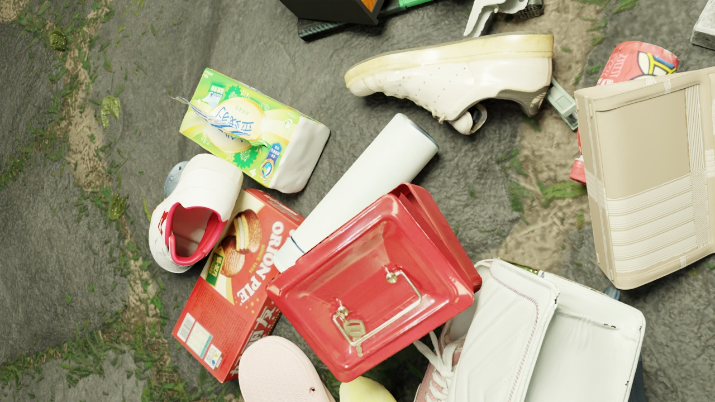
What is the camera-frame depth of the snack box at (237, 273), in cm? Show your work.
Opposite edges: (285, 205), (204, 366)
True span across the line of sight: about 24.6 cm
Apparent span = sqrt((285 - 204)^2 + (366 - 205)^2) = 180 px
Focal length: about 510 px
Depth = focal length * true span / apparent span = 510 * 24.6 / 180 = 69.7 cm
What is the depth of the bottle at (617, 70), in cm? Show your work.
Opposite edges: (671, 52), (570, 178)
True span across the line of sight: about 15.8 cm
Apparent span = sqrt((671 - 570)^2 + (178 - 52)^2) = 161 px
Depth = focal length * true span / apparent span = 510 * 15.8 / 161 = 50.0 cm
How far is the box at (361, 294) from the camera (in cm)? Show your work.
Opposite edges: (298, 332), (453, 230)
True span across the line of sight: about 18.0 cm
Apparent span = sqrt((453 - 298)^2 + (332 - 230)^2) = 186 px
Depth = focal length * true span / apparent span = 510 * 18.0 / 186 = 49.4 cm
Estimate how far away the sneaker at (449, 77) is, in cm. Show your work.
Opposite edges: (344, 83), (553, 48)
True span across the line of sight: about 24.2 cm
Apparent span = sqrt((553 - 344)^2 + (83 - 48)^2) = 212 px
Depth = focal length * true span / apparent span = 510 * 24.2 / 212 = 58.2 cm
